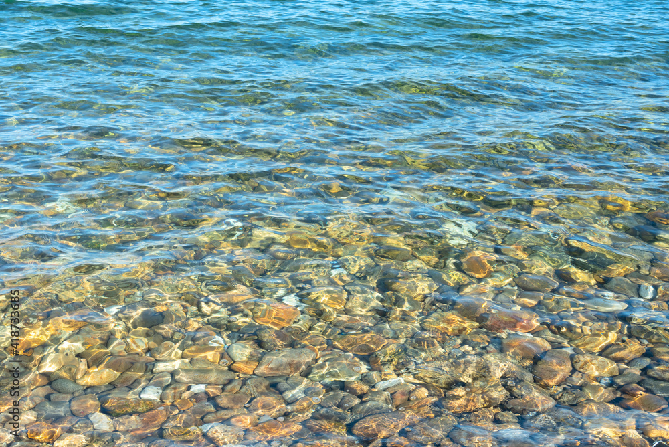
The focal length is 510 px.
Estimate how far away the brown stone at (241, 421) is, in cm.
388.1
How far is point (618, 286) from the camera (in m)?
5.535
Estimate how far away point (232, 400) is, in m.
4.086
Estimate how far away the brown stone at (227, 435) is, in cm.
374.6
